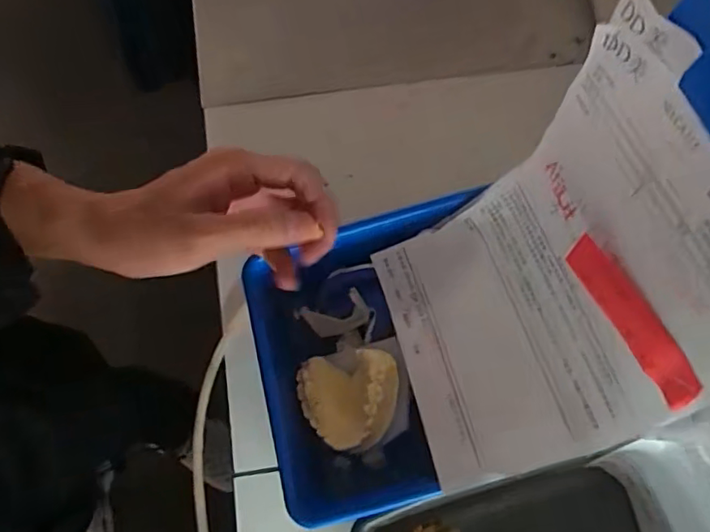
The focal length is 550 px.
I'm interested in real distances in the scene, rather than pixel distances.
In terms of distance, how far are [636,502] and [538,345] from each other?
0.388 feet

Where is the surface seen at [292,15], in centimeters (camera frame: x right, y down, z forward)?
(-11.7, -47.0, 103.6)

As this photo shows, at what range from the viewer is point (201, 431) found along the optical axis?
42.4cm

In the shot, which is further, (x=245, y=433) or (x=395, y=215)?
(x=245, y=433)

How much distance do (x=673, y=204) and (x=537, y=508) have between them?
209 millimetres

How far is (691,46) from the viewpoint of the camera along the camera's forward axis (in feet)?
0.657

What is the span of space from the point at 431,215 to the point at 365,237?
4.2 centimetres

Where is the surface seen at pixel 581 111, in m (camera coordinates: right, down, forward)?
(0.106, -0.072, 0.258)

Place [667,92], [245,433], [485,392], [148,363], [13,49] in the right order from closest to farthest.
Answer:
[667,92] → [485,392] → [245,433] → [148,363] → [13,49]

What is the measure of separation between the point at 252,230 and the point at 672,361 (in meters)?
0.191

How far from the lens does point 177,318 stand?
2.000 feet

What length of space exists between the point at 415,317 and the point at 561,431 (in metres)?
0.100

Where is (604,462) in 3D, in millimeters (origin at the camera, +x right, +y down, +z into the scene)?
(145, 114, 321)

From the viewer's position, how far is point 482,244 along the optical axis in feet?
1.060

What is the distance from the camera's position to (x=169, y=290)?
0.602 meters

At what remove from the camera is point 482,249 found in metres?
0.322

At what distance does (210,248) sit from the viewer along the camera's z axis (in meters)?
0.271

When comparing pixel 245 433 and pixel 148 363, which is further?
pixel 148 363

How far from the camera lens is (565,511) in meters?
0.332

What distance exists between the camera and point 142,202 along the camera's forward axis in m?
0.272

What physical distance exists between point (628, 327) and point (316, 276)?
18.3cm

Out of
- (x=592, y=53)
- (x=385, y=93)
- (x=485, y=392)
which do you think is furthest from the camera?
(x=385, y=93)

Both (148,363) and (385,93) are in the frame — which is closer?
(385,93)
